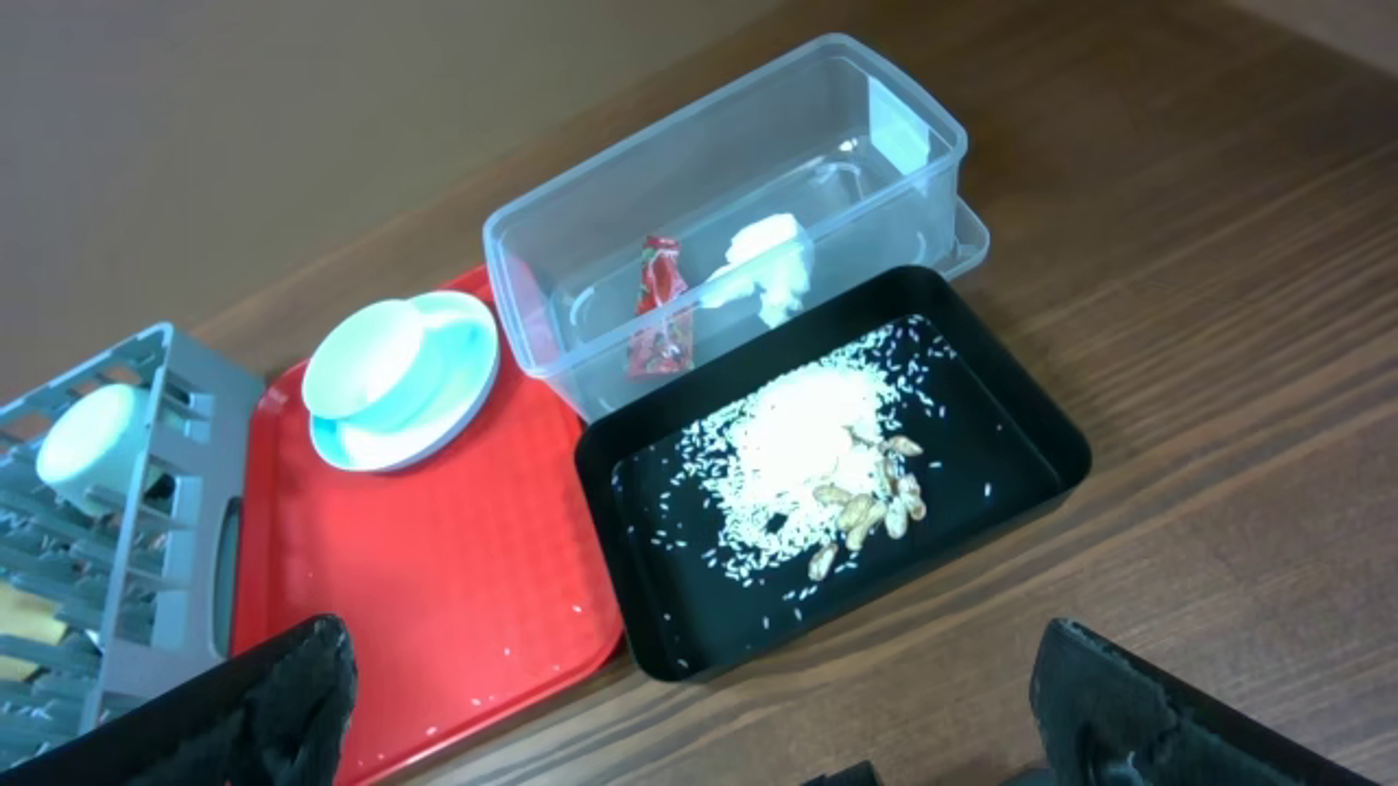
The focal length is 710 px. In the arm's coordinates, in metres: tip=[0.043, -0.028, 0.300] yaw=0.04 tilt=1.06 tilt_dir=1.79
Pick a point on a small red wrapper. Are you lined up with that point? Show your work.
Small red wrapper: pixel (662, 346)
Where the gripper would land, going straight down: below the image
Offset right in the image ≈ -0.100 m
Offset up in the image ≈ 0.258 m
Image right, in the arm's axes = (cos(yaw), sin(yaw)) = (cos(0.04), sin(0.04)) = (0.999, 0.040)
Image up, in the arm's axes = (-sin(yaw), cos(yaw)) = (-0.040, 0.999)
Move = offset right · image right + offset up · image up = -0.100 · (0.999, 0.040) + 0.258 · (-0.040, 0.999) = (-0.110, 0.254) m
New position = tip + move = (0.043, -0.028) + (-0.110, 0.254) = (-0.067, 0.226) m
Distance to move = √((-0.110)² + 0.254²) = 0.277 m
Lined up (within 0.02 m)? 0.277 ≥ 0.02, so no
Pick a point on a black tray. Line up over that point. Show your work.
Black tray: pixel (1001, 439)
Where the gripper would land, going straight down: below the image
Offset right in the image ≈ 0.094 m
Offset up in the image ≈ 0.189 m
Image right, in the arm's axes = (cos(yaw), sin(yaw)) = (cos(0.04), sin(0.04)) = (0.999, 0.040)
Image up, in the arm's axes = (-sin(yaw), cos(yaw)) = (-0.040, 0.999)
Move = offset right · image right + offset up · image up = 0.094 · (0.999, 0.040) + 0.189 · (-0.040, 0.999) = (0.086, 0.193) m
New position = tip + move = (0.043, -0.028) + (0.086, 0.193) = (0.129, 0.165) m
Distance to move = √(0.086² + 0.193²) = 0.211 m
Lined up before moving (within 0.02 m)? 0.211 ≥ 0.02, so no
